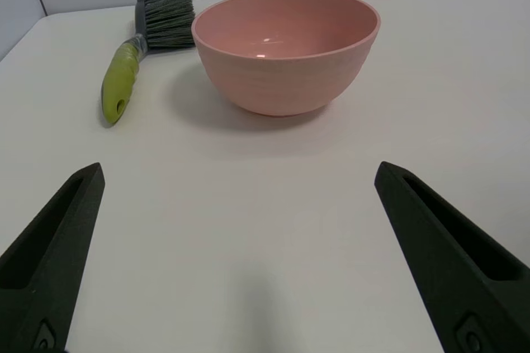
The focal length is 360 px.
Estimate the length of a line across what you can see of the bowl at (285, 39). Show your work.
Actual size: about 12.3 cm
Edge pixels: (200, 58), (370, 46)
Size in pixels = sqrt((370 - 200)^2 + (58 - 46)^2) = 170 px
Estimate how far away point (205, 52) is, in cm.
27.1
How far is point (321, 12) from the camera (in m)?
0.333
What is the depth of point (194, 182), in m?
0.268
